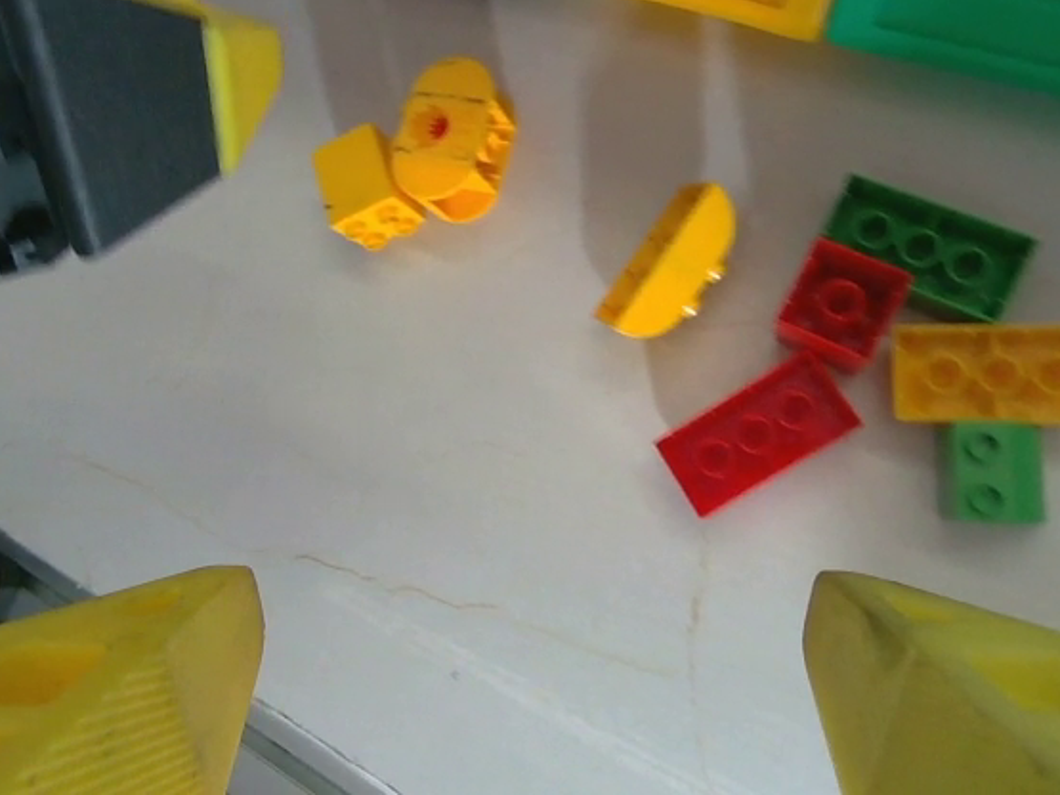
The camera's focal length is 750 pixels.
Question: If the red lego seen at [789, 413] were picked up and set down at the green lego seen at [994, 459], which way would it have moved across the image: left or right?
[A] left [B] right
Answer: B

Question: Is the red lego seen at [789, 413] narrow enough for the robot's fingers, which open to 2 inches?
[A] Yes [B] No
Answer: A

